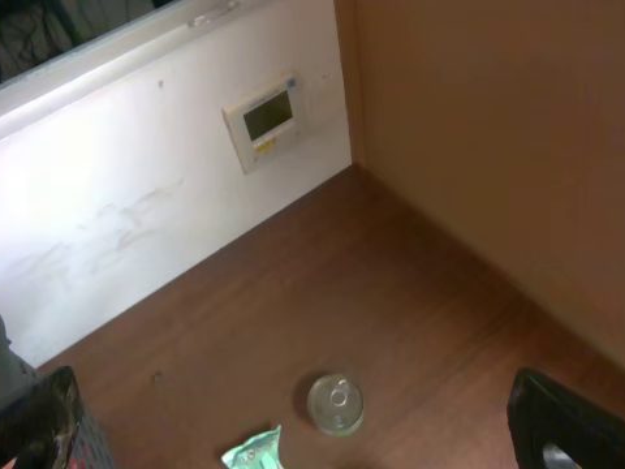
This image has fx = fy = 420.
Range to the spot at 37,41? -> Depth: 86.8 cm.
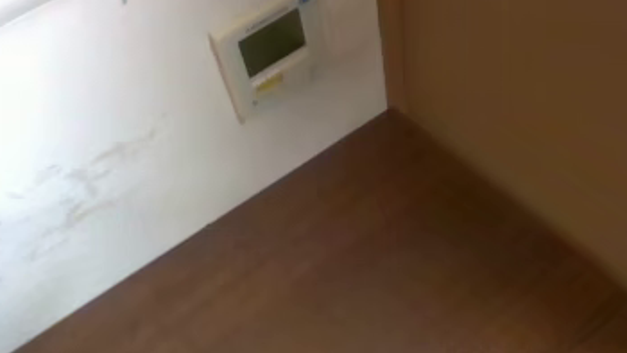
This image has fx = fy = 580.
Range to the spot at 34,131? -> Depth: 55.5 cm.
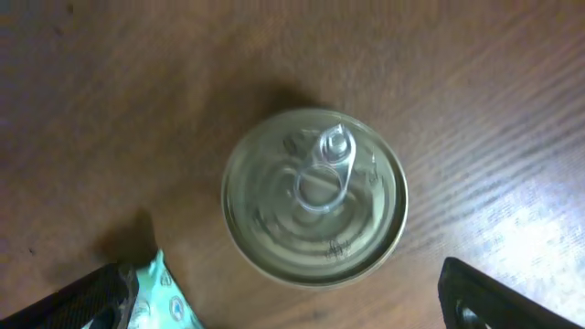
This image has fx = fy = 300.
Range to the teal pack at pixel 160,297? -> Depth: 14.6 cm.
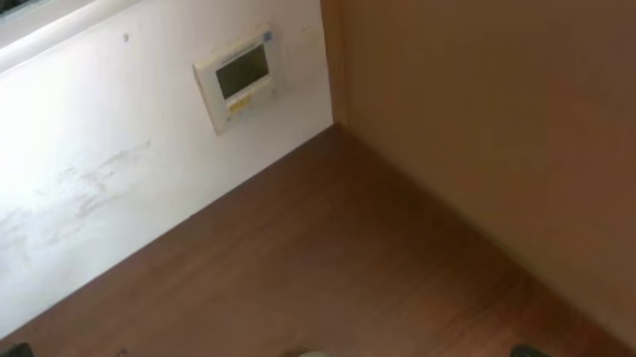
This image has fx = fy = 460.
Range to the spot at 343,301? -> Depth: 65.4 cm.
